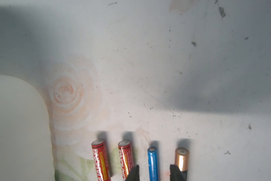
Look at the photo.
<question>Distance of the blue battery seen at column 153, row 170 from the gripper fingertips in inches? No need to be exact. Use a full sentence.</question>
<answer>Measured from the fingertips, the blue battery seen at column 153, row 170 is 2 in away.</answer>
